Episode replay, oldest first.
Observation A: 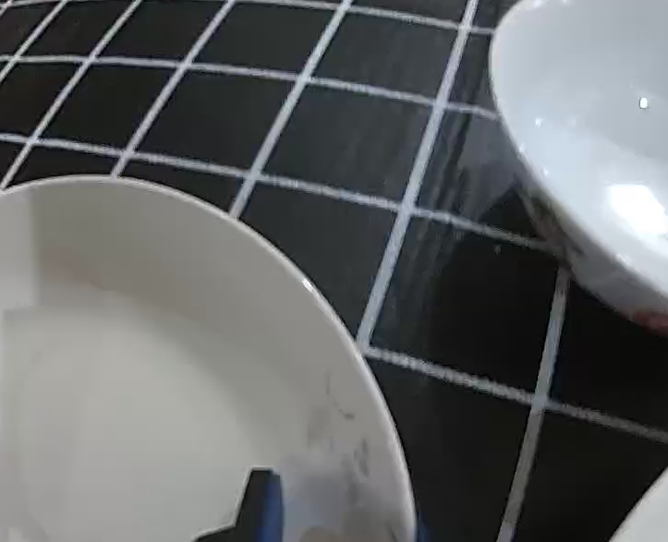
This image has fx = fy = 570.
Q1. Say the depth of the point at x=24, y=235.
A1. 15 centimetres

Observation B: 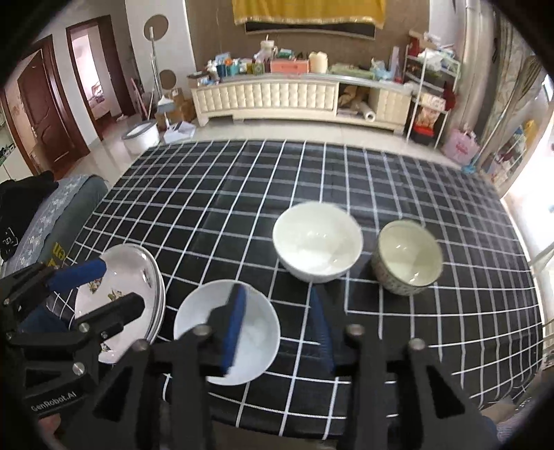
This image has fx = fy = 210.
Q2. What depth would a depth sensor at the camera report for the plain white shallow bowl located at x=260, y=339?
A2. 22 centimetres

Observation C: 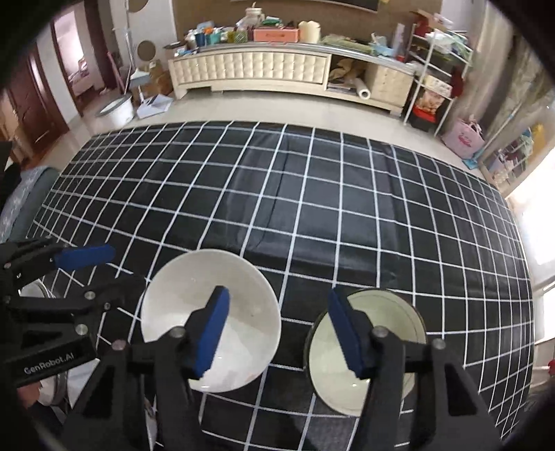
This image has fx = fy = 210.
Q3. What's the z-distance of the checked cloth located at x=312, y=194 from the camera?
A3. 26 centimetres

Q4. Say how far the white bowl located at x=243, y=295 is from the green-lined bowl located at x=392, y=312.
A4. 13 centimetres

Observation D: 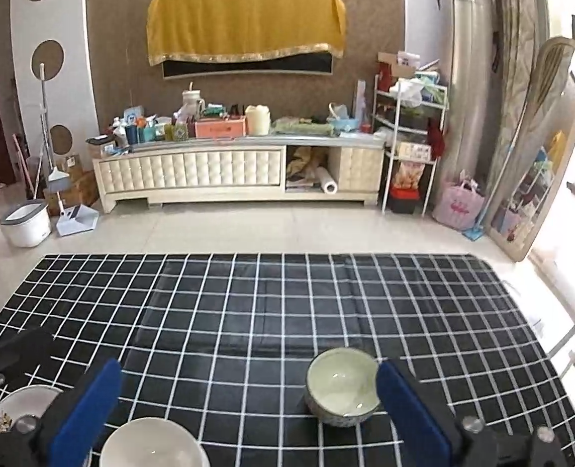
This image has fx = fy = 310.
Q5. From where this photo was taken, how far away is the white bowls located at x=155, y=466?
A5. 24 centimetres

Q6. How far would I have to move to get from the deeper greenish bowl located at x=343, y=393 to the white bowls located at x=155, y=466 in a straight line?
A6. 25 centimetres

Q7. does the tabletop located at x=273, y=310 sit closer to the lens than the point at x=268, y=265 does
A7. yep

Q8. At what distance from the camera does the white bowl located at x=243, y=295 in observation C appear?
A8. 17 centimetres

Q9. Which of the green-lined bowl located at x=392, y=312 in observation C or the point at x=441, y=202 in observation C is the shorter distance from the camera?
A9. the green-lined bowl located at x=392, y=312 in observation C

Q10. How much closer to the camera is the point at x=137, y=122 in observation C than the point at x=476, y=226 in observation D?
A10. 54 centimetres

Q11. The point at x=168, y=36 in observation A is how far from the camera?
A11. 22 centimetres

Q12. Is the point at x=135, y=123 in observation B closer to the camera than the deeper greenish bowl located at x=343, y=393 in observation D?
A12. nope

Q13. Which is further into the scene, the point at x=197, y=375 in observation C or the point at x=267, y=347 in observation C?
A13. the point at x=267, y=347 in observation C

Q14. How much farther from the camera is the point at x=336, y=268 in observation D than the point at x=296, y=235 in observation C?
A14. 37 centimetres

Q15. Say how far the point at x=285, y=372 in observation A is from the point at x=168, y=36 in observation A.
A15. 16 centimetres

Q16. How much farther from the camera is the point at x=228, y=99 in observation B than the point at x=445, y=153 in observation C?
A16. 31 centimetres

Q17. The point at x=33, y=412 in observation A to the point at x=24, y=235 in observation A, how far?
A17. 5 centimetres

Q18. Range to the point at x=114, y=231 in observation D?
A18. 148 centimetres

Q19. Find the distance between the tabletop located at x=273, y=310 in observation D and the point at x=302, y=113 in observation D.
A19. 159 centimetres

